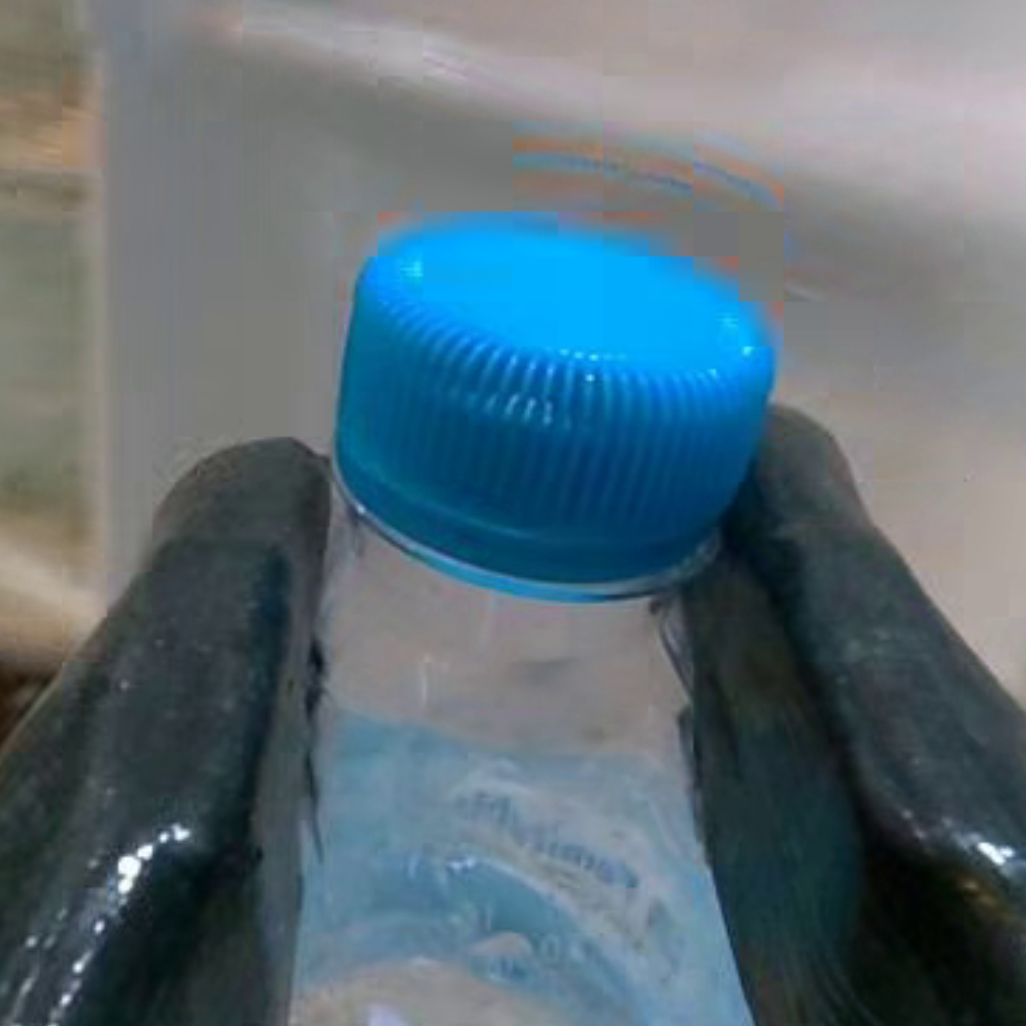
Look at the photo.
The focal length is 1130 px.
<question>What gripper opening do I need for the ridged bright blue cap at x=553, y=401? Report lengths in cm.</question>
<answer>Approximately 2.8 centimetres.</answer>
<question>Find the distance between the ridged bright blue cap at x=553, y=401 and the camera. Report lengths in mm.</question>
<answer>Estimated at 68 millimetres.</answer>
